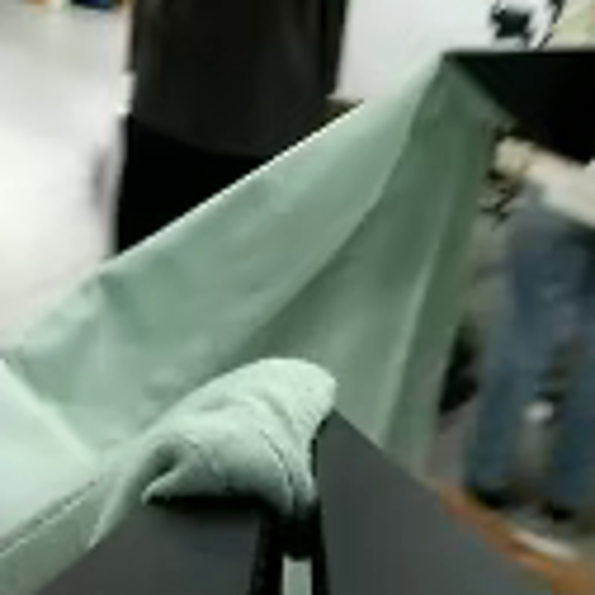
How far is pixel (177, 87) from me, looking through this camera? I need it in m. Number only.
2.1
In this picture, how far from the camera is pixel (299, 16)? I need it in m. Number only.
2.0
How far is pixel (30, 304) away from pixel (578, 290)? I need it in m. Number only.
1.8
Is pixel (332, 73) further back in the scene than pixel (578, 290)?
No
